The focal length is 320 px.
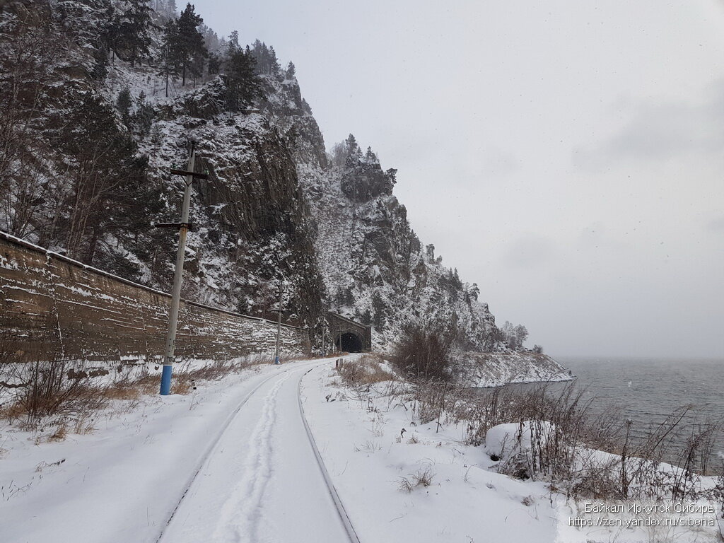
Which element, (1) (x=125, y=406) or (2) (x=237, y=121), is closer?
(1) (x=125, y=406)

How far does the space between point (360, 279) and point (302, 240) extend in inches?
994

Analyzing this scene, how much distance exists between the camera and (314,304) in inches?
1799

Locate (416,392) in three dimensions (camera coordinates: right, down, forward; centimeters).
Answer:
(171, 384, 1018)

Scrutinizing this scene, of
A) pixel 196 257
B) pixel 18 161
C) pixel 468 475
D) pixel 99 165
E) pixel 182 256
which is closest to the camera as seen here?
pixel 468 475

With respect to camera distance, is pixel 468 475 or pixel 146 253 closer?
pixel 468 475

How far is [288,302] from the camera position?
38406 mm

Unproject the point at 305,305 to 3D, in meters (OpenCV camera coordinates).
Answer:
(-7.44, 4.48, 42.06)

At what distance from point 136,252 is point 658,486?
95.3 ft

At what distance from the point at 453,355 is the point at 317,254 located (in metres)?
47.3

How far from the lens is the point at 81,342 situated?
903 centimetres

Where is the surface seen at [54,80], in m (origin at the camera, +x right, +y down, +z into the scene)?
(-9.61, -5.98, 10.07)

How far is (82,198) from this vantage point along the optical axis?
1792cm

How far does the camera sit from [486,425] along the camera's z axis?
599 centimetres

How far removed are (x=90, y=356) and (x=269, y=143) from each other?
42611 millimetres

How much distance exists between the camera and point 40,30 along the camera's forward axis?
9.39m

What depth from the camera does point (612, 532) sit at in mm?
2830

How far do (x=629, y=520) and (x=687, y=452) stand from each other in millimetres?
2380

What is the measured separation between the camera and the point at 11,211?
16797mm

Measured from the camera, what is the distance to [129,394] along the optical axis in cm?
795

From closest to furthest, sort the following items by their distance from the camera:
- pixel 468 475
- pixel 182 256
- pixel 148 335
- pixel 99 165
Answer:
1. pixel 468 475
2. pixel 182 256
3. pixel 148 335
4. pixel 99 165

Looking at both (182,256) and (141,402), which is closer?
(141,402)

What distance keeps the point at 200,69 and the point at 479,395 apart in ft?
235
